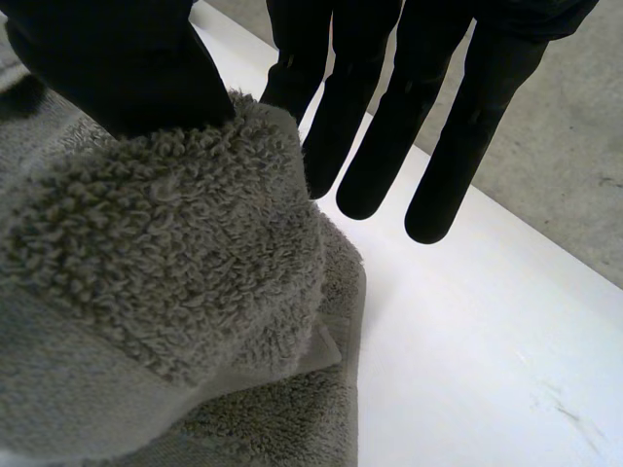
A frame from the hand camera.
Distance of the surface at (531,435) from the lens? 33.9 cm
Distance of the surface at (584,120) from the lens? 50.9 cm
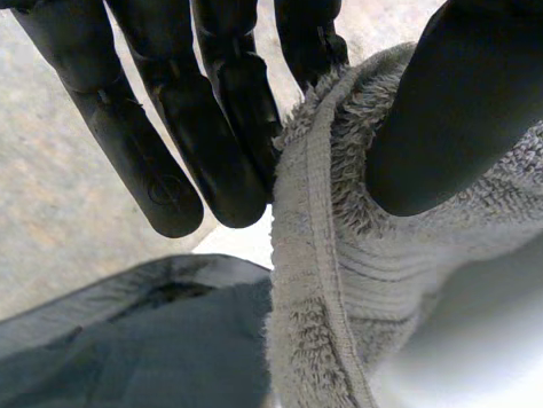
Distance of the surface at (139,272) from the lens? 49.8 cm
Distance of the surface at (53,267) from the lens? 58.9 cm
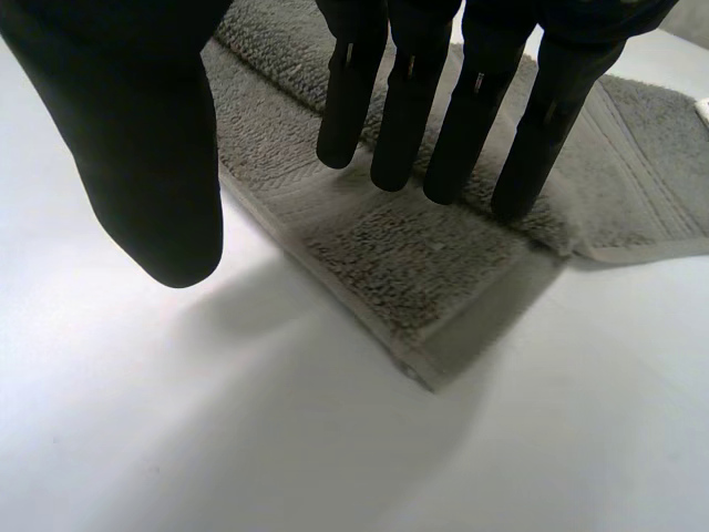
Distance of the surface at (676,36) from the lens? 51.9 cm
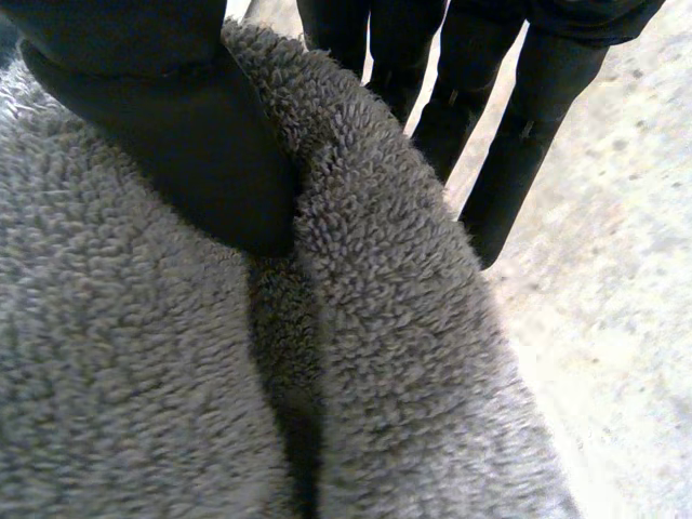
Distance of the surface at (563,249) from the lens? 50.9 cm
